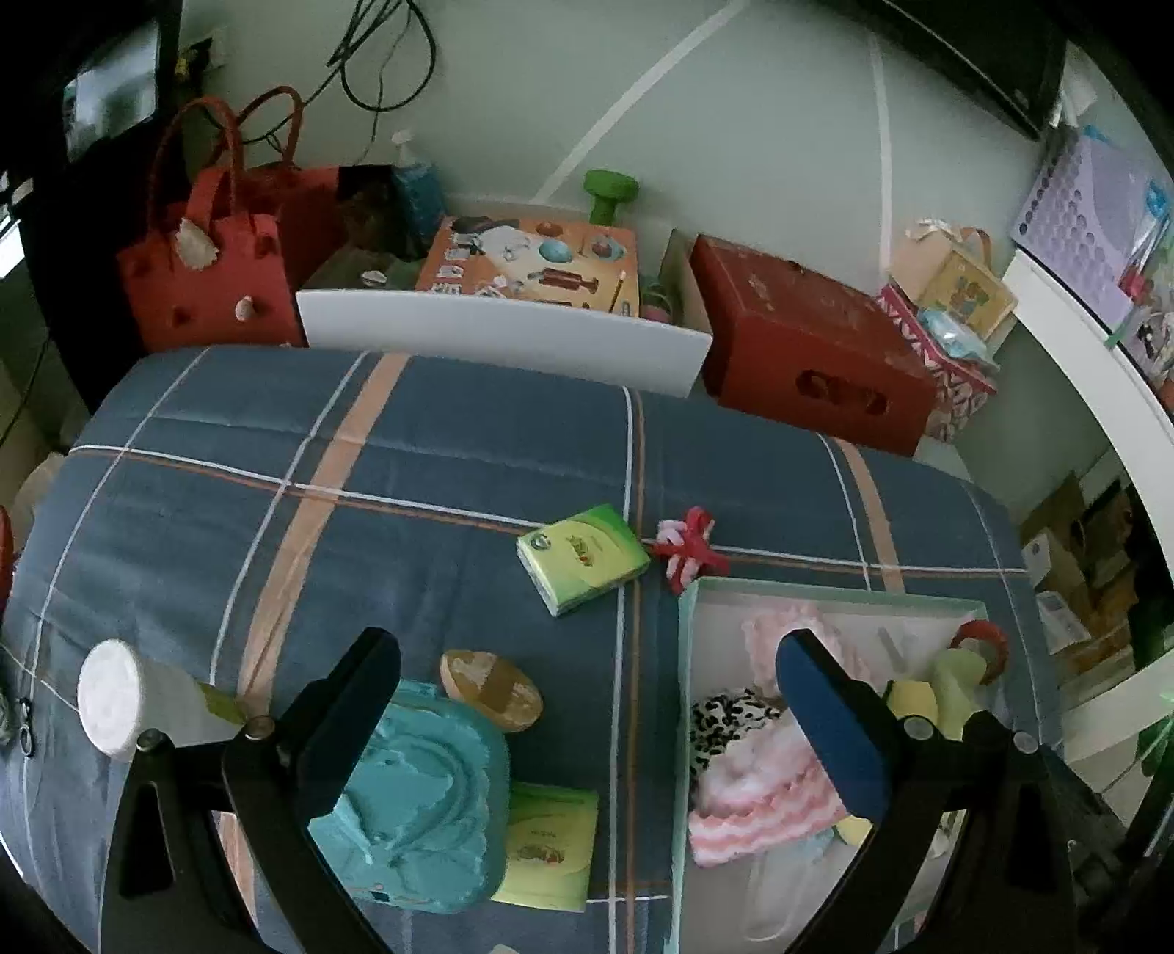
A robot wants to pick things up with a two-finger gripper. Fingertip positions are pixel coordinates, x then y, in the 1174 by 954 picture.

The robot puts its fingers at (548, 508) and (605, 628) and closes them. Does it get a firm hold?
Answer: Yes

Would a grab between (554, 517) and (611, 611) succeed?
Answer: Yes

